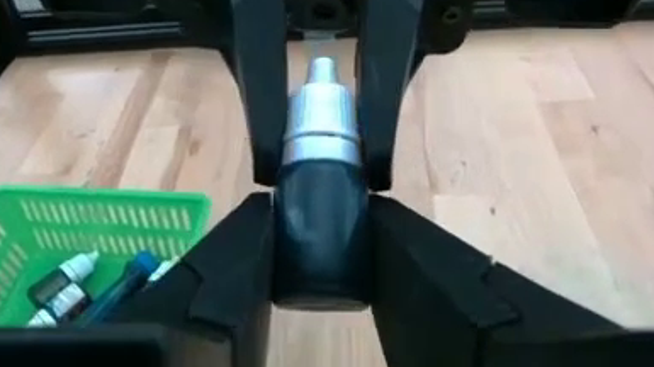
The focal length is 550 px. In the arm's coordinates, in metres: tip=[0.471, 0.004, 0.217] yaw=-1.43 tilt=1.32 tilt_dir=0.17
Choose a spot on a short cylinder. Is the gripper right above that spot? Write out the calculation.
Short cylinder: at (321, 145)
Going straight down, the gripper lands at: (316, 213)
Gap right in the image ≈ 0.002 m
Gap up in the image ≈ 0.000 m
Image right, in the arm's axes = (cos(yaw), sin(yaw)) = (cos(-1.43), sin(-1.43)) = (0.140, -0.990)
Image up, in the arm's axes = (-sin(yaw), cos(yaw)) = (0.990, 0.140)
Move = gap right × image right + gap up × image up = 0.002 × (0.140, -0.990) + 0.000 × (0.990, 0.140) = (0.000, -0.002) m
Target = tip + move = (0.471, 0.004) + (0.000, -0.002) = (0.471, 0.002) m
Length of the move = √(0.000² + (-0.002)²) = 0.002 m
Lined up (within 0.02 m)? 0.002 < 0.02, so yes
